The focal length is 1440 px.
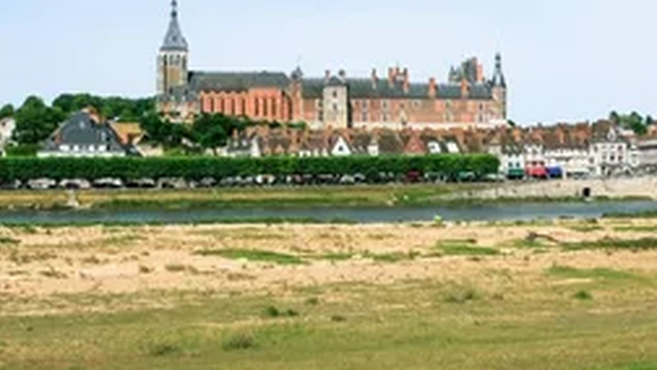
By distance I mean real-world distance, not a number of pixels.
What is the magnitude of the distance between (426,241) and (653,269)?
1632cm

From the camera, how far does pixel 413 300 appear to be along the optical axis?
3296 cm

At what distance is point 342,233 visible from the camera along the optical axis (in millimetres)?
62840

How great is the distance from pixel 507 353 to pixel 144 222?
181 feet

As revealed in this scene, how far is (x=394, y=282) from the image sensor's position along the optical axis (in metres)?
38.0

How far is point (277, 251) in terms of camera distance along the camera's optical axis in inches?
1999

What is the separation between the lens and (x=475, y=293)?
34.6 meters

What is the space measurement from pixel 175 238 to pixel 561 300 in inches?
1133

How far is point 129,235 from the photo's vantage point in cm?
6036

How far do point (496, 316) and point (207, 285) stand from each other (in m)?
10.5

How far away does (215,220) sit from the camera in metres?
80.1

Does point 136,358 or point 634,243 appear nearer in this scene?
point 136,358

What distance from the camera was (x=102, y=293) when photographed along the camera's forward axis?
3468 centimetres

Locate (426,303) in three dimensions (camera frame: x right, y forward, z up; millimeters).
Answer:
(2207, 32271, -2678)

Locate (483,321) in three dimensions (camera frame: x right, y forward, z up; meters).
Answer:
(3.02, 27.85, -2.67)

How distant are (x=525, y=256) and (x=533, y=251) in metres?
3.29

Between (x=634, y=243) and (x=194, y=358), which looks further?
(x=634, y=243)

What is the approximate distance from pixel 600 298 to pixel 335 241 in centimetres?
2464

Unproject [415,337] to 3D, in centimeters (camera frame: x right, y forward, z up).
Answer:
(152, 2483, -265)

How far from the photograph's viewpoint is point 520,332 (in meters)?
25.7
